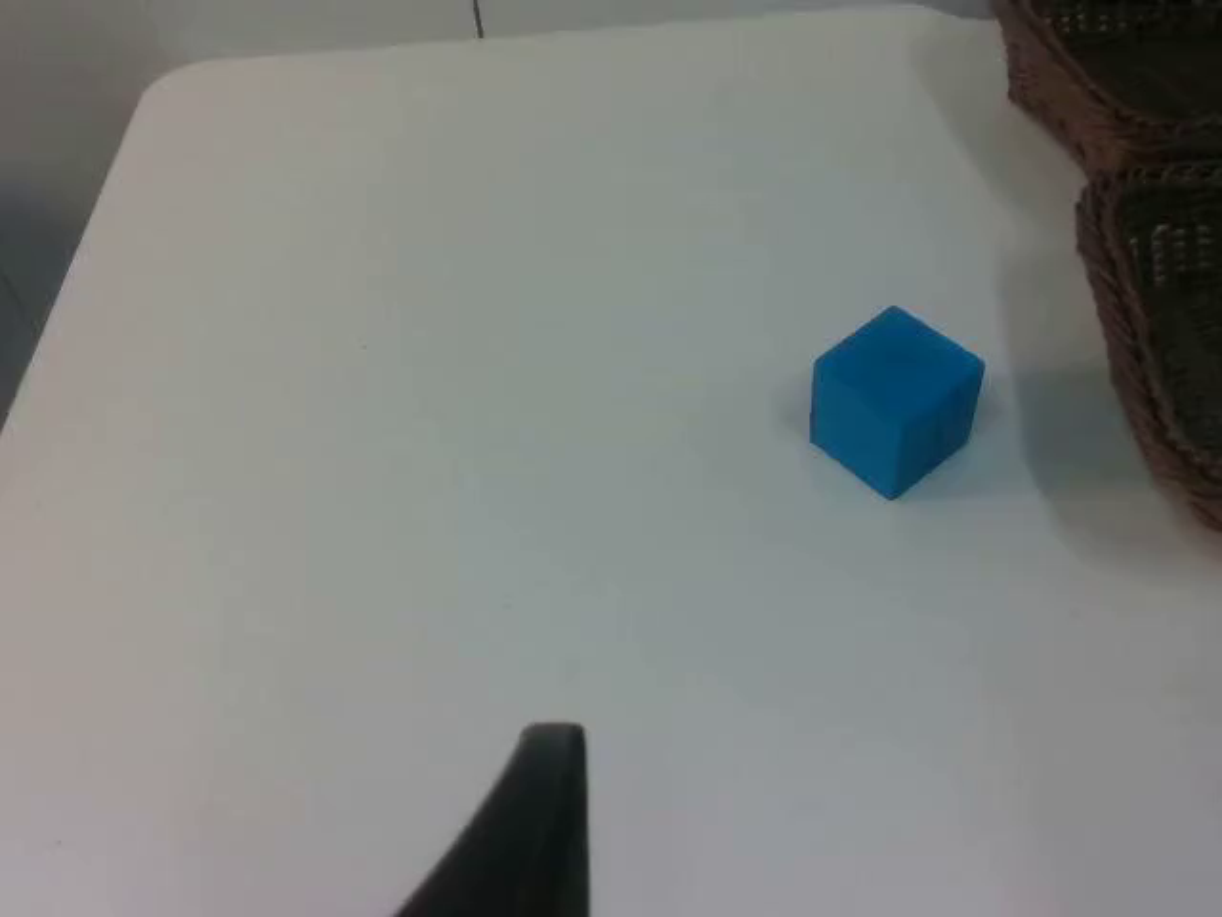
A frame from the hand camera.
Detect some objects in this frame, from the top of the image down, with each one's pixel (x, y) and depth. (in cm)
- brown wicker basket: [1119, 85], 64.4 cm
- brown wicker basket: [1150, 237], 52.9 cm
- blue cube: [896, 398], 46.6 cm

